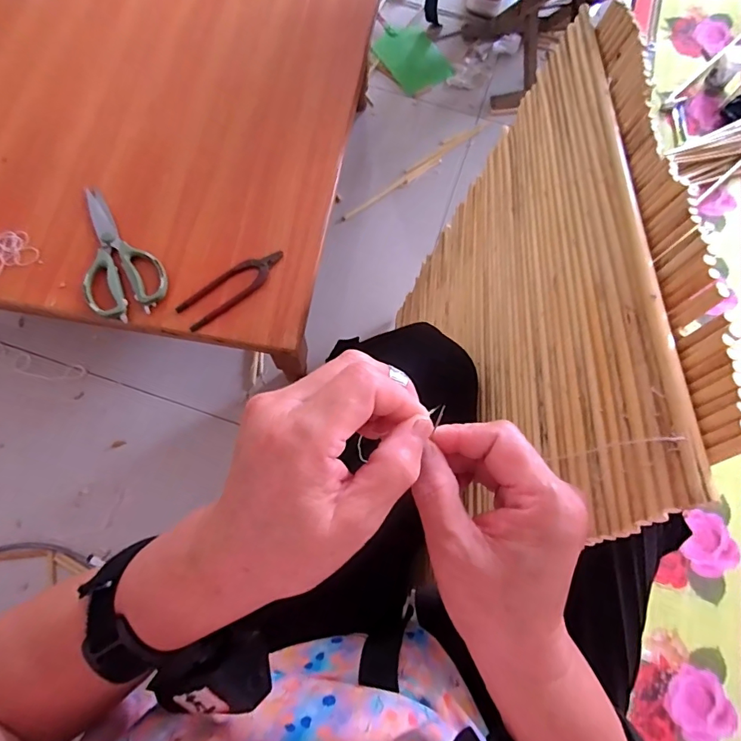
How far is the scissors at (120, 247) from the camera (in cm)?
61.8
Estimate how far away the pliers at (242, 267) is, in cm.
61.4
